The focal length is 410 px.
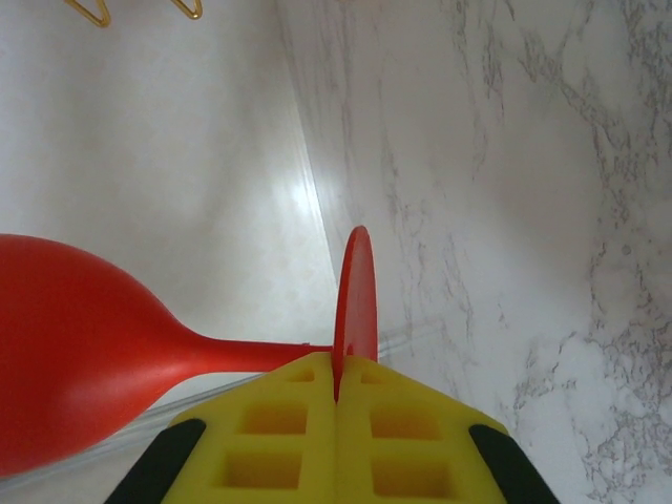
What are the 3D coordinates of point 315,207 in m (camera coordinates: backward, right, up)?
(-0.699, -0.032, 0.073)

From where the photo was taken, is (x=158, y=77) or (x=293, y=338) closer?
(x=158, y=77)

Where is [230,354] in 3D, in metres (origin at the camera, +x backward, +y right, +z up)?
(-0.124, -0.031, -0.031)

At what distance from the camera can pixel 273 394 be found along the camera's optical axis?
7.2 centimetres

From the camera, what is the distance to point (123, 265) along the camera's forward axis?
2.098 feet

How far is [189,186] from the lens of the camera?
0.63m

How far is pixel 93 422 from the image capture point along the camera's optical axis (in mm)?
119

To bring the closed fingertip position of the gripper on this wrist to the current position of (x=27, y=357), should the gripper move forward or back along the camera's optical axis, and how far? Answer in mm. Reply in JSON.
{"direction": "forward", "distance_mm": 18}

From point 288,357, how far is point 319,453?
6.5 centimetres

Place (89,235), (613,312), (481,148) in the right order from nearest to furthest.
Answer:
(613,312) < (481,148) < (89,235)

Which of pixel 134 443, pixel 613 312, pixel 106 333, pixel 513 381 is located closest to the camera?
pixel 106 333

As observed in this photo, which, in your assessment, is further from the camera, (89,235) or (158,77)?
(89,235)

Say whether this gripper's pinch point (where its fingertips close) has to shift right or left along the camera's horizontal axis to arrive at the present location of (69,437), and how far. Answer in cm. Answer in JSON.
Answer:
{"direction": "left", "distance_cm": 7.8}

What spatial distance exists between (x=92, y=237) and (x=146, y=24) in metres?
0.31

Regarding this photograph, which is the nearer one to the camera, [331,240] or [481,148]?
[481,148]

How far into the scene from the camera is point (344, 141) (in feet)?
1.47

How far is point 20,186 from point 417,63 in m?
0.58

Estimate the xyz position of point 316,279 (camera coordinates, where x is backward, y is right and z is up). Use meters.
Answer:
(-0.742, -0.032, -0.053)

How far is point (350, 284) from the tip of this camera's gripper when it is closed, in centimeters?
2.3

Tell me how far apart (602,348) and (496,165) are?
0.10 meters

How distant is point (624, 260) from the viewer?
0.15 m

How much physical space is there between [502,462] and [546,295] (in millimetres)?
163

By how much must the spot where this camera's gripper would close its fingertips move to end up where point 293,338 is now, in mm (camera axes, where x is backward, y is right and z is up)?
(-672, -78, -135)

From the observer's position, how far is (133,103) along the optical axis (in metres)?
0.57

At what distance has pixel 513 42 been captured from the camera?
0.17 metres

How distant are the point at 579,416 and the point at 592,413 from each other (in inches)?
0.46

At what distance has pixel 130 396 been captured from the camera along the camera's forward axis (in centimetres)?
12.1
